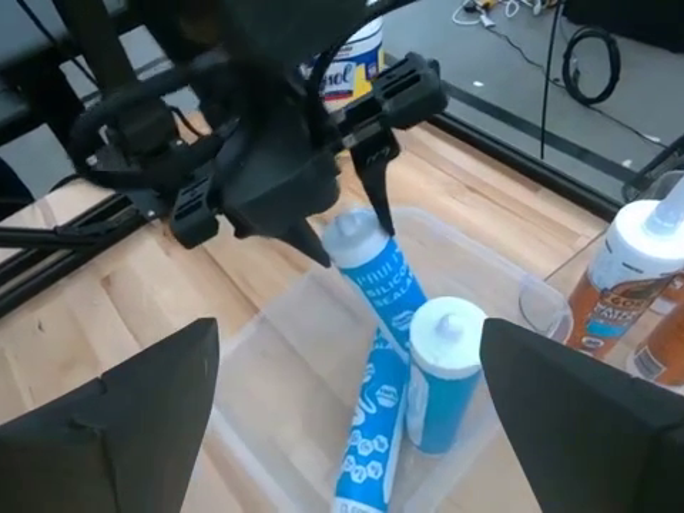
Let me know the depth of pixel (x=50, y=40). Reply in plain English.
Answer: The distance between the lens and pixel (x=50, y=40) is 29.0 inches.
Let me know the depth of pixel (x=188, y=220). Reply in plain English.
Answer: The distance between the lens and pixel (x=188, y=220) is 10.8 inches.
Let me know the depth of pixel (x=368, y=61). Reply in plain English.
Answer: The distance between the lens and pixel (x=368, y=61) is 22.7 inches.
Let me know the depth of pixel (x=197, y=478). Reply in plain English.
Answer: The distance between the lens and pixel (x=197, y=478) is 17.4 inches.
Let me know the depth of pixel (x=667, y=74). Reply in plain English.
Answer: The distance between the lens and pixel (x=667, y=74) is 79.0 inches.
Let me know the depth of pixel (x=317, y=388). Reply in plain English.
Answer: The distance between the lens and pixel (x=317, y=388) is 19.2 inches.
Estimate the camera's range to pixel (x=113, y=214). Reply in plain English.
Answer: By my estimate, pixel (x=113, y=214) is 25.9 inches from the camera.
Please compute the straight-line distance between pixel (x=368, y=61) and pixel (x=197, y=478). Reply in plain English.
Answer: The Euclidean distance from pixel (x=368, y=61) to pixel (x=197, y=478) measures 20.1 inches.
